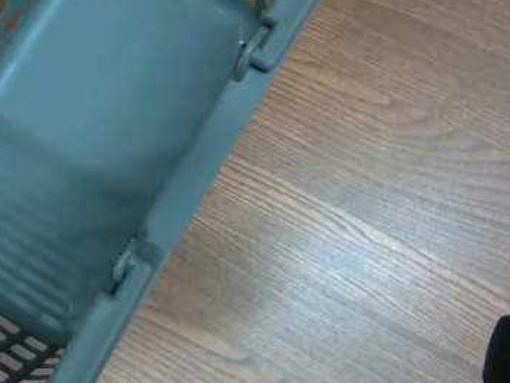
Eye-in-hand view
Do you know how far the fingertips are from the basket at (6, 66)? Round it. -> It's 45 cm.
